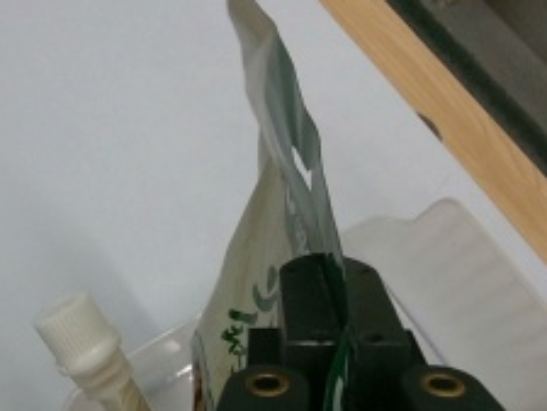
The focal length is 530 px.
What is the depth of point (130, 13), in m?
0.406
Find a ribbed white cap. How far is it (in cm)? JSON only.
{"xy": [76, 331], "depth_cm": 14.0}
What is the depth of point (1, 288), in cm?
30.0
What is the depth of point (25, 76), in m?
0.361
